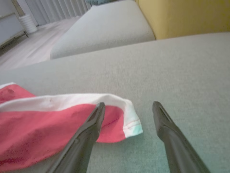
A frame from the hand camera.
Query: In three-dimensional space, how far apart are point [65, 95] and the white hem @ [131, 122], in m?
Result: 0.118 meters.
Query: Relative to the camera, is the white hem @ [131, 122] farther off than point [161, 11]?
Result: No.
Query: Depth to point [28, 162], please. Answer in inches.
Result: 6.1 inches.
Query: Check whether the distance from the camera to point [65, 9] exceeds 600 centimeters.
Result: No.
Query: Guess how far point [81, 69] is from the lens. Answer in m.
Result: 0.324 meters.
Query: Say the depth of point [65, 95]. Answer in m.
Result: 0.197 meters.
